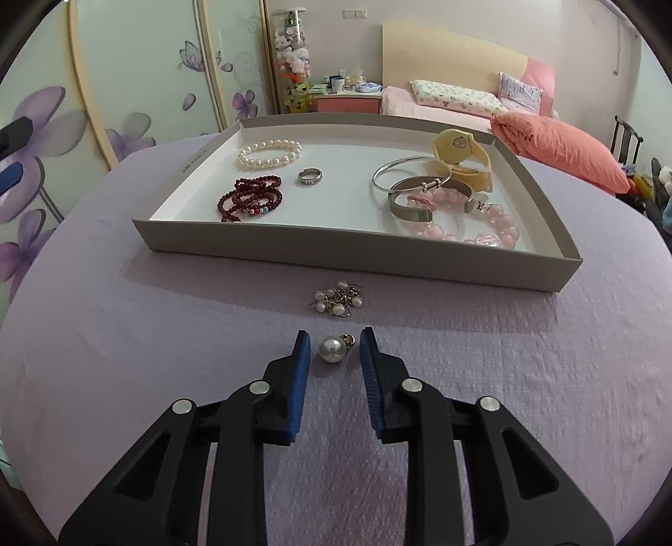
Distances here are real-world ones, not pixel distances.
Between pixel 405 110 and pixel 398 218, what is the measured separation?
1424 millimetres

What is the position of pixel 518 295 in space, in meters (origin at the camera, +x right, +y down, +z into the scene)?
(0.121, 0.015, 0.139)

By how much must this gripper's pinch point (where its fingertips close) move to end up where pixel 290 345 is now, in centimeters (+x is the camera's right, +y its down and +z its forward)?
(-2.4, 0.1, 0.1)

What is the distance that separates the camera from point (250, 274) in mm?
160

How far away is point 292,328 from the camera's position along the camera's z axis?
0.447ft

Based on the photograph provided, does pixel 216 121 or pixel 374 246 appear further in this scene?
pixel 216 121

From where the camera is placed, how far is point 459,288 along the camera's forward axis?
146 mm

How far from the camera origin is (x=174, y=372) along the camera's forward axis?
119mm

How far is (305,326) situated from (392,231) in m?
0.09

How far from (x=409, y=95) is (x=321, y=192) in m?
1.75

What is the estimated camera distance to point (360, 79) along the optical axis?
154.3cm

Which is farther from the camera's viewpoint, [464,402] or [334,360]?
[334,360]

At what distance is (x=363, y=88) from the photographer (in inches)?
59.28

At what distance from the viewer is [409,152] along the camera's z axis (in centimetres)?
25.6

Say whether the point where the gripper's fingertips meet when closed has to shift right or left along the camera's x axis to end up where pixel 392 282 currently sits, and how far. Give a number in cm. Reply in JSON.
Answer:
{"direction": "right", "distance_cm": 3.3}

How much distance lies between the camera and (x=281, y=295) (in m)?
0.15

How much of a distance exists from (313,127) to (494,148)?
0.22 meters

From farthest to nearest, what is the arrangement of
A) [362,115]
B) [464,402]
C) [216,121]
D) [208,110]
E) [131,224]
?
[216,121] > [208,110] > [362,115] > [131,224] > [464,402]

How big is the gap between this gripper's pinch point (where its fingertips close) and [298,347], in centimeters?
3.1

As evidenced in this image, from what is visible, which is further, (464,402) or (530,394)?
(530,394)

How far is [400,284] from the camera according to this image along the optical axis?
150mm

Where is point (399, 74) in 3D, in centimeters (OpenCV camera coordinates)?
(48.1, -149.6, 148.5)

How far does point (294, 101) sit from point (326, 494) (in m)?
2.15

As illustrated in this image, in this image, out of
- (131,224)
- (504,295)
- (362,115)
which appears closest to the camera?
(504,295)

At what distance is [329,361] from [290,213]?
4.71 inches

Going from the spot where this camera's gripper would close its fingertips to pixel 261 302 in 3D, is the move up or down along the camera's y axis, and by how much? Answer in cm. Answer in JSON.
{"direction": "up", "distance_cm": 1.9}

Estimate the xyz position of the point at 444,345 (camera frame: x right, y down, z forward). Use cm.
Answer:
(5.8, 3.8, 12.5)
